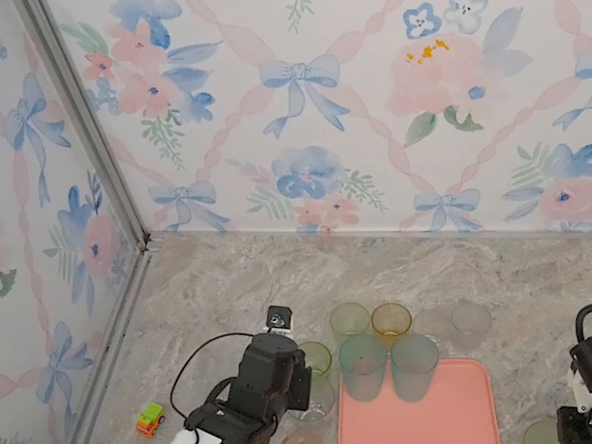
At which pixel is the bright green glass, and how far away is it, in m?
(317, 354), 0.965 m
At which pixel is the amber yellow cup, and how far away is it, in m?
(399, 318), 1.037 m
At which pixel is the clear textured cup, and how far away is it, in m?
(473, 318), 1.009 m
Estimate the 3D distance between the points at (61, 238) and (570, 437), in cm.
90.6
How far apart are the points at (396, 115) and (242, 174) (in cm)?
34.7
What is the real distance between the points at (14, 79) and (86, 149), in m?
0.20
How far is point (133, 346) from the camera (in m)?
1.06
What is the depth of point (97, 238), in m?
1.11
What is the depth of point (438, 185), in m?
1.19
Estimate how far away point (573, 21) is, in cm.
92.7
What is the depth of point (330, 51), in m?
0.97
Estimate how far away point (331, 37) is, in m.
0.95
